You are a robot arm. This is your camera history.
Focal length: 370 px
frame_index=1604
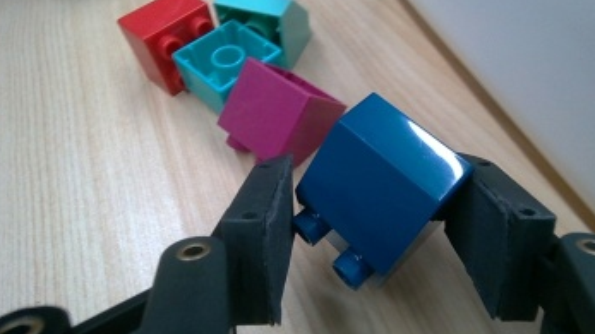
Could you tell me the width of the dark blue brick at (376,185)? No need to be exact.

31 millimetres

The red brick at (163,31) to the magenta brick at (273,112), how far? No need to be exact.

61 millimetres

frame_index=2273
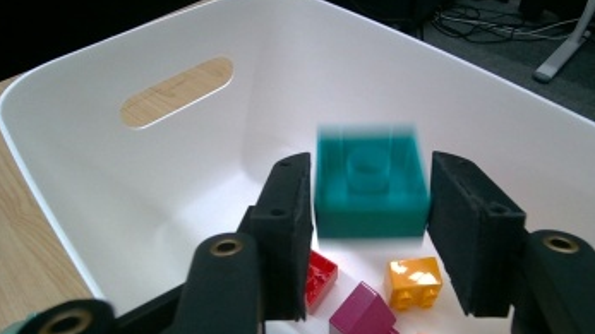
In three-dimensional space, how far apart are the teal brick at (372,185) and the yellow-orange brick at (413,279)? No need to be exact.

154 millimetres

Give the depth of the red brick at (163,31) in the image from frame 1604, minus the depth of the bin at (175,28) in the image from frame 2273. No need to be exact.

-82 millimetres

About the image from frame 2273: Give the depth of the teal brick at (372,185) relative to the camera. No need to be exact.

92 millimetres

